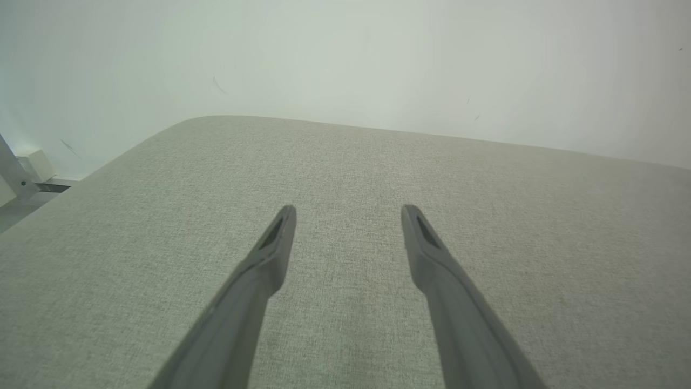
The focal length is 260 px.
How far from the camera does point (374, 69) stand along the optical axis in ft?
1.81

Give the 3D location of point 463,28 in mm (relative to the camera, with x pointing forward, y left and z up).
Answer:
(504, -235, 354)

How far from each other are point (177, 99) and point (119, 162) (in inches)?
13.24

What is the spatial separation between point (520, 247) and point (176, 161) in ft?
1.28

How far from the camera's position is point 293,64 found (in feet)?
1.80

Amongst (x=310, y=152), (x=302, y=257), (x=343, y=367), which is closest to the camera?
(x=343, y=367)

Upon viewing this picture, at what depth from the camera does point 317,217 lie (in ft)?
0.81

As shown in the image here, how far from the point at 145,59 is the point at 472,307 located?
751 mm

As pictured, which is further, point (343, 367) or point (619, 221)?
point (619, 221)

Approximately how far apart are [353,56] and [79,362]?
0.59 meters

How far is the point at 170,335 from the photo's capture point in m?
0.16

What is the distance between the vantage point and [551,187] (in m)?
0.32

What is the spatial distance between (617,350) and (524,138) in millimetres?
566

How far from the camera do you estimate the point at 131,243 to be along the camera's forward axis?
215 millimetres

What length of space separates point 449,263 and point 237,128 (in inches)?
16.23

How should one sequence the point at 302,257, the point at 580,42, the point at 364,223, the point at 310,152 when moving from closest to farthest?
1. the point at 302,257
2. the point at 364,223
3. the point at 310,152
4. the point at 580,42

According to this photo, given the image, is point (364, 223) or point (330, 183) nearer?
point (364, 223)

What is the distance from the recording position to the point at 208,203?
0.25 metres

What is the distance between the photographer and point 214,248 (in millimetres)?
215

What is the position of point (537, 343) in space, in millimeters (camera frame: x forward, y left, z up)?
(173, -132, -95)

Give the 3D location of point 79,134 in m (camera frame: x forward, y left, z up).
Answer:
(0.637, 0.689, 0.186)

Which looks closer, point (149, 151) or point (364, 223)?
point (364, 223)

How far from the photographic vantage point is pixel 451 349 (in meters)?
0.06
